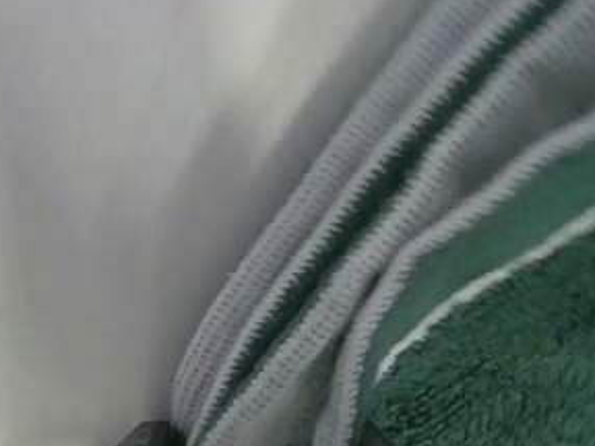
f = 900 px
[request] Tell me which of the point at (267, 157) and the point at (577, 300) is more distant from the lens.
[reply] the point at (577, 300)
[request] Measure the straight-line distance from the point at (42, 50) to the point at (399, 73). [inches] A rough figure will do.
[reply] 2 inches
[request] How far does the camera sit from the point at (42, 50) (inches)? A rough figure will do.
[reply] 5 inches
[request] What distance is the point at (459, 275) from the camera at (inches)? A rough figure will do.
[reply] 6 inches
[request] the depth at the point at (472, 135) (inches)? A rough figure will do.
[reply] 5 inches
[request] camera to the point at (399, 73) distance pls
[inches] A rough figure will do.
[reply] 5 inches
